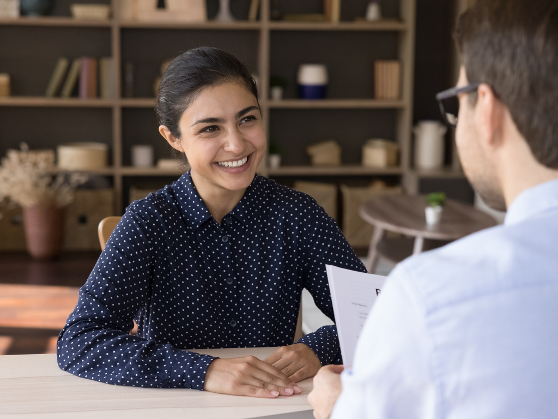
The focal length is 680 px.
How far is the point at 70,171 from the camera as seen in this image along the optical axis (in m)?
4.57

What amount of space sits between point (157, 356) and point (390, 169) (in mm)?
3817

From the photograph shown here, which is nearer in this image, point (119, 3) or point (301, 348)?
point (301, 348)

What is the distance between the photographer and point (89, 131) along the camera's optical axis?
16.1 ft

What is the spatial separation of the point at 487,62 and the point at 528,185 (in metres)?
0.13

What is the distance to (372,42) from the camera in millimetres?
4971

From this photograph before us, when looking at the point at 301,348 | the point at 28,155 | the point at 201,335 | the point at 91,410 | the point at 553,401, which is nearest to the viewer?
the point at 553,401

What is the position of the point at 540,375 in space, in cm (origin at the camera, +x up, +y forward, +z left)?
(-14, 57, -22)

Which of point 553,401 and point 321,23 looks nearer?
point 553,401

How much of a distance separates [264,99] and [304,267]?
3.25 metres

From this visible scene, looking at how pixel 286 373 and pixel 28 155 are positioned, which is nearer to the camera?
pixel 286 373

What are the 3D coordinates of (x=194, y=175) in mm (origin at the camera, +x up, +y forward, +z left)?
(75, 1526, 190)

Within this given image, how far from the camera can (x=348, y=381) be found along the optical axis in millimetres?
627

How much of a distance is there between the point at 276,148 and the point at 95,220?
4.35ft

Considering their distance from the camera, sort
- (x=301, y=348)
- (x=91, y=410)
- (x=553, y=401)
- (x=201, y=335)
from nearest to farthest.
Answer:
(x=553, y=401)
(x=91, y=410)
(x=301, y=348)
(x=201, y=335)

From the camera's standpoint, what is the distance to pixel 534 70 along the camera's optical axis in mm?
630

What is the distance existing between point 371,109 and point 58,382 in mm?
4246

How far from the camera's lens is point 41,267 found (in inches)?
166

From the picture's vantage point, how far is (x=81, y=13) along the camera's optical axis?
14.7ft

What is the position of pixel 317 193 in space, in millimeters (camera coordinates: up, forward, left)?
(111, 4695, -270)

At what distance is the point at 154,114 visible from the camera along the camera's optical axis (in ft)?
15.7

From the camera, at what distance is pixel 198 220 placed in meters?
1.45

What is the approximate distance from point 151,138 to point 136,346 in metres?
3.92
